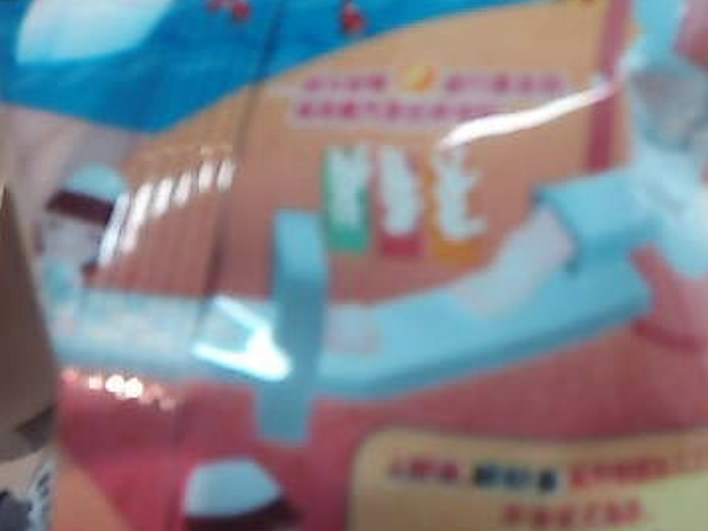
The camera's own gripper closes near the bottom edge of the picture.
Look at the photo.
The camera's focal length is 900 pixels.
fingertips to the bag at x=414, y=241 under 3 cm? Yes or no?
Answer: no
